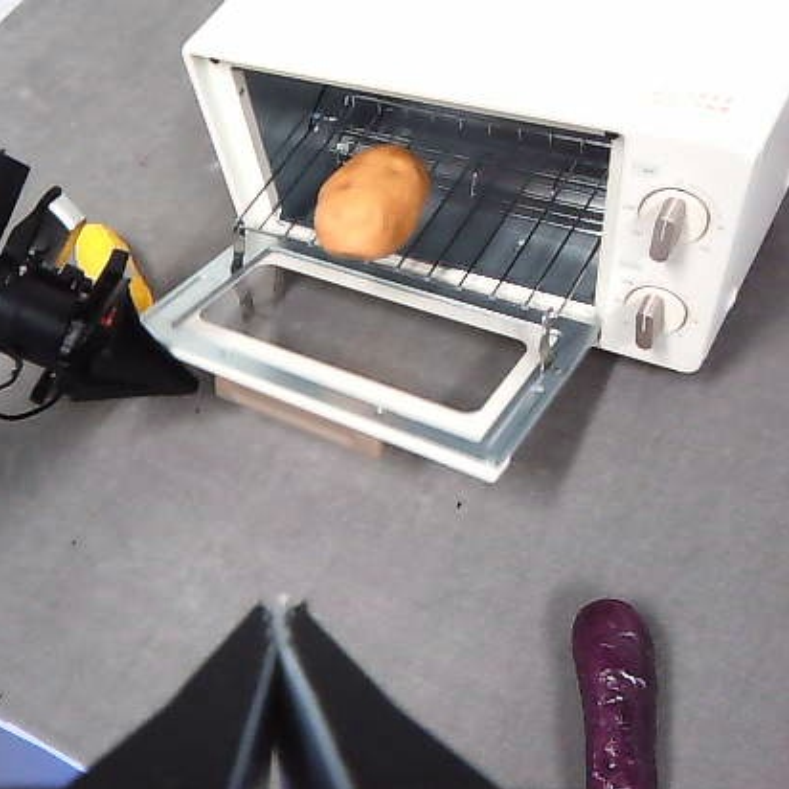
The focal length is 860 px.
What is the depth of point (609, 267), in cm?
52.6
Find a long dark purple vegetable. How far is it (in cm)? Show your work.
Location: (611, 646)
Edge pixels: (583, 704), (656, 697)
Size in pixels = √((656 - 583)² + (704 - 697)²) = 73 px
Actual size ≈ 3.7 cm
Depth = focal length × actual size / size in pixels = 860 × 3.7 / 73 = 43.6 cm
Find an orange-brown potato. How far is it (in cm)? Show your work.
Location: (370, 205)
Edge pixels: (362, 257), (382, 146)
Size in pixels = √((382 - 362)² + (257 - 146)²) = 113 px
Actual size ≈ 7.7 cm
Depth = focal length × actual size / size in pixels = 860 × 7.7 / 113 = 58.6 cm
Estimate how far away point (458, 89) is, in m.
0.49
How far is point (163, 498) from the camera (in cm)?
62.8
